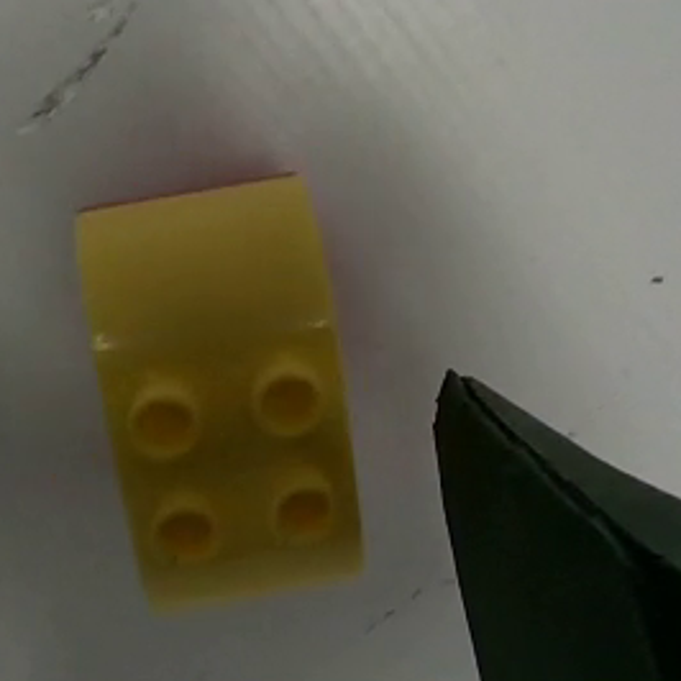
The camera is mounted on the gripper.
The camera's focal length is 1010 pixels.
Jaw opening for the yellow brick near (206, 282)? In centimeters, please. 3.1 cm
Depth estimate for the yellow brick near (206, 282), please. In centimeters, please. 13.1 cm
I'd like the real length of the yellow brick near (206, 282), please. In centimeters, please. 5.6 cm
